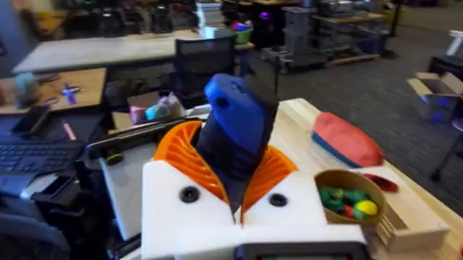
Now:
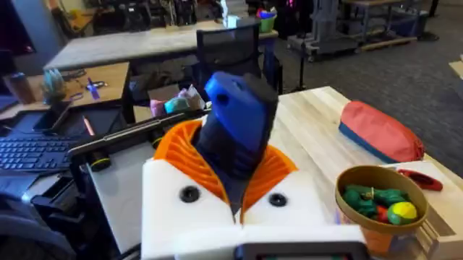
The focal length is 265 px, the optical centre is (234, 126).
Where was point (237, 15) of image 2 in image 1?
[214, 26]
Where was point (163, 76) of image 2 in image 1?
[139, 83]
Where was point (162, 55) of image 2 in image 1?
[140, 62]
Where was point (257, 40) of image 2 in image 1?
[233, 51]
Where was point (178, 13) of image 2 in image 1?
[154, 20]
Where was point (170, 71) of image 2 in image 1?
[146, 78]
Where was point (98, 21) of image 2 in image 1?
[70, 24]
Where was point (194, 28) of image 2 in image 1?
[171, 36]
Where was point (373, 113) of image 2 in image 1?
[342, 124]
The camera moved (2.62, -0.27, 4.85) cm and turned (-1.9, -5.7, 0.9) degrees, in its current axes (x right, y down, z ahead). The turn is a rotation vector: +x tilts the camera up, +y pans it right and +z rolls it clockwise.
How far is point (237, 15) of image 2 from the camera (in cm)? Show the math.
In image 1: (214, 26)
Lens distortion: small
Corrected for the turn = (214, 26) rotated by (1.9, 5.7, -0.9) degrees = (239, 16)
Disparity in x = 239 - 237 = 2 px, too small to triangulate
Depth by eye ≈ 256.0 cm
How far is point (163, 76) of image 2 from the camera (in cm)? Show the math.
In image 1: (139, 83)
Lens distortion: small
Corrected for the turn = (139, 83) rotated by (1.9, 5.7, -0.9) degrees = (167, 77)
Disparity in x = 167 - 163 = 4 px, too small to triangulate
Depth by eye ≈ 317.2 cm
